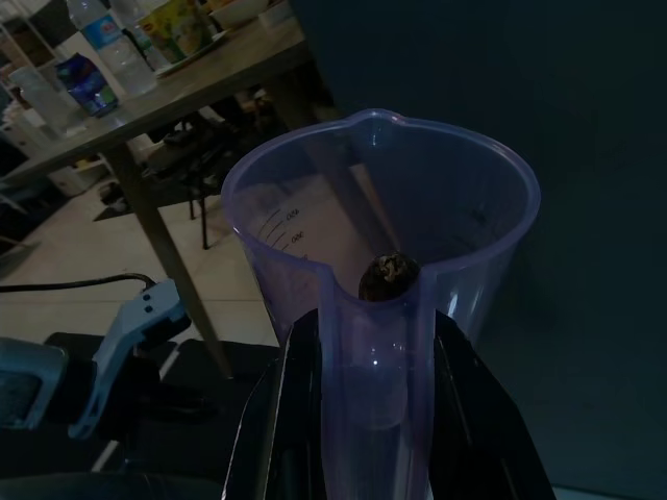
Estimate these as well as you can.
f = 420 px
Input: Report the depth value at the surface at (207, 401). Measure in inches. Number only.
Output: 14.7
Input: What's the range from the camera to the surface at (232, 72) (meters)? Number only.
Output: 0.535
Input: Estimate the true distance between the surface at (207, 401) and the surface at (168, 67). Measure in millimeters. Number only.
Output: 757
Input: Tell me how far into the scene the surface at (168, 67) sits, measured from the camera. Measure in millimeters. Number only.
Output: 885
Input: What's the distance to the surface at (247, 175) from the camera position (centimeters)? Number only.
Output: 13.9
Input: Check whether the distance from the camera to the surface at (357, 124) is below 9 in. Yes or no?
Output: yes
